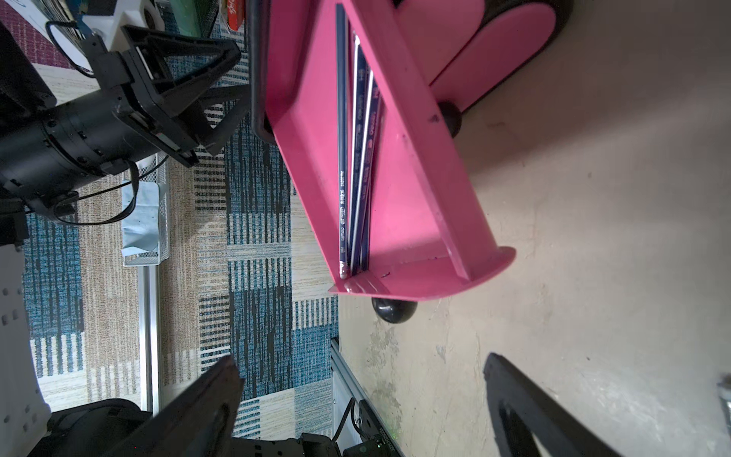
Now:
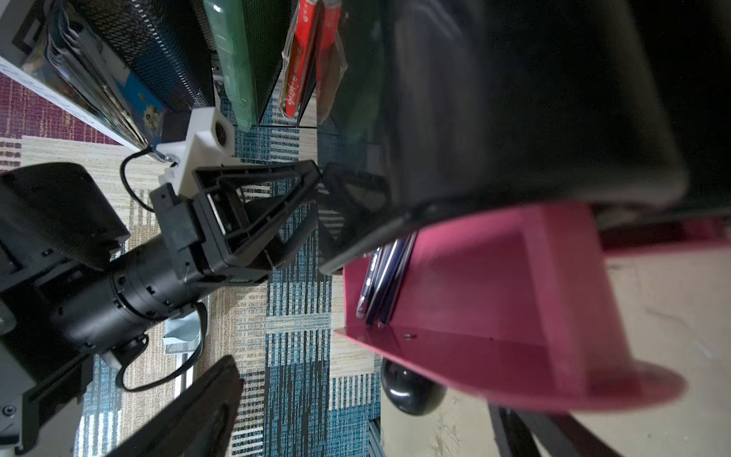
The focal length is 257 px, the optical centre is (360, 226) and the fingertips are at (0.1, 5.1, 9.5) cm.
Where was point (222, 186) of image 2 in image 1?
[150, 45]
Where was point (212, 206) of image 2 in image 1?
[140, 56]
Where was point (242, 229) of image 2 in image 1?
[168, 79]
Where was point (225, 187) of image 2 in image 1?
[154, 48]
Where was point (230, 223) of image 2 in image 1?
[157, 73]
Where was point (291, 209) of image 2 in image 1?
[214, 74]
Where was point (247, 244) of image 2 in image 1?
[173, 90]
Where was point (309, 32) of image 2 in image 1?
out of view
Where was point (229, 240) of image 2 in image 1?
[156, 84]
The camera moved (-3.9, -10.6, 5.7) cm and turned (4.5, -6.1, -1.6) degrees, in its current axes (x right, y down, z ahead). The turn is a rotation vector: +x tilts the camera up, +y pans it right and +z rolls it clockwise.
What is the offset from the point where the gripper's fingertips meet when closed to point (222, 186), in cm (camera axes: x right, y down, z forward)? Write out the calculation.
In image 1: (150, 45)
Lens distortion: small, but non-square pixels can throw off triangulation
Depth by eye ≈ 16.9 cm
Right of the camera ≈ -9.1 cm
Down from the camera ≈ -2.4 cm
Offset = (right, down, depth) − fingertips = (-9.1, -2.4, 16.9) − (0.1, 5.1, 9.5) = (-9.2, -7.5, 7.4) cm
Between the fingers? no
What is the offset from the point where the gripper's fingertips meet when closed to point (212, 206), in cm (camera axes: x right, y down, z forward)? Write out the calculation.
In image 1: (140, 56)
Lens distortion: small, but non-square pixels can throw off triangulation
Depth by eye ≈ 16.2 cm
Right of the camera ≈ -9.4 cm
Down from the camera ≈ -1.1 cm
Offset = (right, down, depth) − fingertips = (-9.4, -1.1, 16.2) − (0.1, 5.1, 9.5) = (-9.5, -6.2, 6.7) cm
Between the fingers? no
